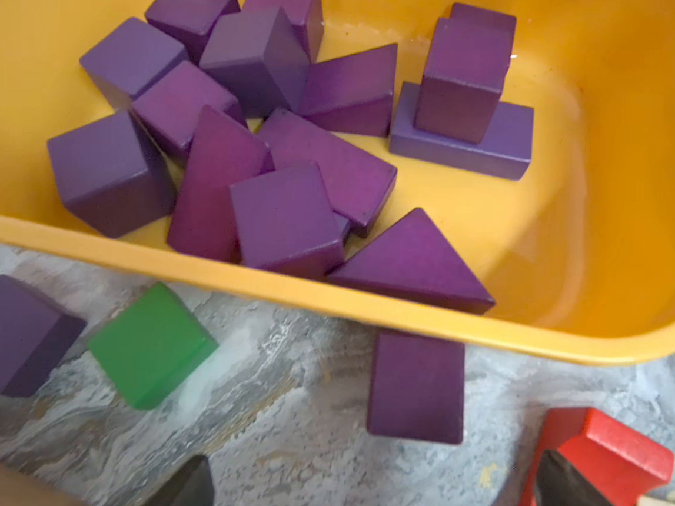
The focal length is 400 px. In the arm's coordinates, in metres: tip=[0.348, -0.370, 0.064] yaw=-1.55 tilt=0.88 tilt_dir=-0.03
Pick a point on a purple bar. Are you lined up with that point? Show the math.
Purple bar: at (418, 386)
Where the gripper would land if lowered vertically: (367, 456)
Gap right in the image ≈ 0.014 m
Gap up in the image ≈ 0.020 m
Image right, in the arm's axes = (cos(yaw), sin(yaw)) = (cos(-1.55), sin(-1.55)) = (0.021, -1.000)
Image up, in the arm's axes = (-sin(yaw), cos(yaw)) = (1.000, 0.021)
Move = gap right · image right + gap up · image up = 0.014 · (0.021, -1.000) + 0.020 · (1.000, 0.021) = (0.020, -0.014) m
Target = tip + move = (0.348, -0.370) + (0.020, -0.014) = (0.368, -0.384) m
Distance to move = √(0.020² + (-0.014)²) = 0.024 m
Lined up (within 0.02 m)? 0.024 ≥ 0.02, so no
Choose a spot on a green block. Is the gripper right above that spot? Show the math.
Green block: at (152, 345)
Where the gripper would land if lowered vertically: (367, 456)
Gap right in the image ≈ -0.075 m
Gap up in the image ≈ 0.034 m
Image right, in the arm's axes = (cos(yaw), sin(yaw)) = (cos(-1.55), sin(-1.55)) = (0.021, -1.000)
Image up, in the arm's axes = (-sin(yaw), cos(yaw)) = (1.000, 0.021)
Move = gap right · image right + gap up · image up = -0.075 · (0.021, -1.000) + 0.034 · (1.000, 0.021) = (0.032, 0.076) m
Target = tip + move = (0.348, -0.370) + (0.032, 0.076) = (0.380, -0.294) m
Distance to move = √(0.032² + 0.076²) = 0.082 m
Lined up (within 0.02 m)? 0.082 ≥ 0.02, so no
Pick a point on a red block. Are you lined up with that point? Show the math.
Red block: at (604, 461)
Where the gripper would land if lowered vertically: (367, 456)
Gap right in the image ≈ 0.072 m
Gap up in the image ≈ 0.000 m
Image right, in the arm's axes = (cos(yaw), sin(yaw)) = (cos(-1.55), sin(-1.55)) = (0.021, -1.000)
Image up, in the arm's axes = (-sin(yaw), cos(yaw)) = (1.000, 0.021)
Move = gap right · image right + gap up · image up = 0.072 · (0.021, -1.000) + 0.000 · (1.000, 0.021) = (0.002, -0.072) m
Target = tip + move = (0.348, -0.370) + (0.002, -0.072) = (0.350, -0.442) m
Distance to move = √(0.002² + (-0.072)²) = 0.072 m
Lined up (within 0.02 m)? 0.072 ≥ 0.02, so no
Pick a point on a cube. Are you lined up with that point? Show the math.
Cube: at (10, 333)
Where the gripper would land if lowered vertically: (367, 456)
Gap right in the image ≈ -0.124 m
Gap up in the image ≈ 0.038 m
Image right, in the arm's axes = (cos(yaw), sin(yaw)) = (cos(-1.55), sin(-1.55)) = (0.021, -1.000)
Image up, in the arm's axes = (-sin(yaw), cos(yaw)) = (1.000, 0.021)
Move = gap right · image right + gap up · image up = -0.124 · (0.021, -1.000) + 0.038 · (1.000, 0.021) = (0.035, 0.125) m
Target = tip + move = (0.348, -0.370) + (0.035, 0.125) = (0.383, -0.245) m
Distance to move = √(0.035² + 0.125²) = 0.130 m
Lined up (within 0.02 m)? 0.130 ≥ 0.02, so no
